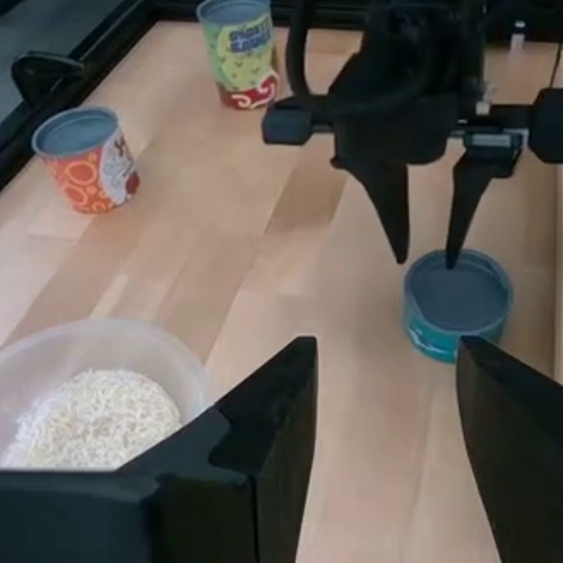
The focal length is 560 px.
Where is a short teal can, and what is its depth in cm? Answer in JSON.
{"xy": [456, 310], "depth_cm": 32.8}
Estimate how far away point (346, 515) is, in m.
0.283
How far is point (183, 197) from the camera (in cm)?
45.1
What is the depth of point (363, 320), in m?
0.360
